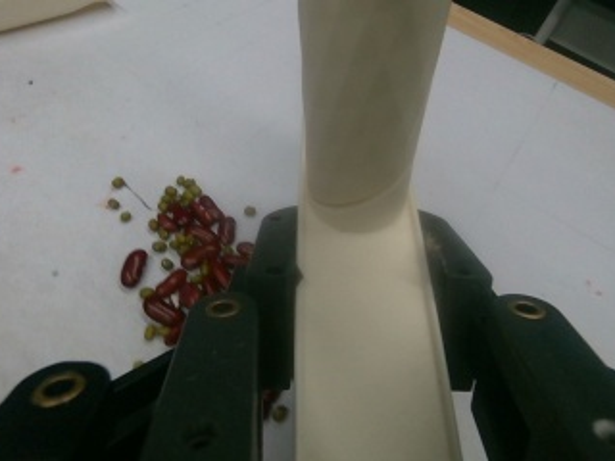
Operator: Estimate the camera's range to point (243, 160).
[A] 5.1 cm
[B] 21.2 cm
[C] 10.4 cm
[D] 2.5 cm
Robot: B
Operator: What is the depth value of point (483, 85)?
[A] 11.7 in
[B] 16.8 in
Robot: A
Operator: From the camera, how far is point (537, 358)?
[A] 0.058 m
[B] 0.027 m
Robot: A
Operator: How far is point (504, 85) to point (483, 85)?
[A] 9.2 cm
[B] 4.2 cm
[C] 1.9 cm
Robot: C
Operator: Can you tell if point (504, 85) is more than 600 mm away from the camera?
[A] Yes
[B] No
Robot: B
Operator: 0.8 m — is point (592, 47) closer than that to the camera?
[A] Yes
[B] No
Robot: B
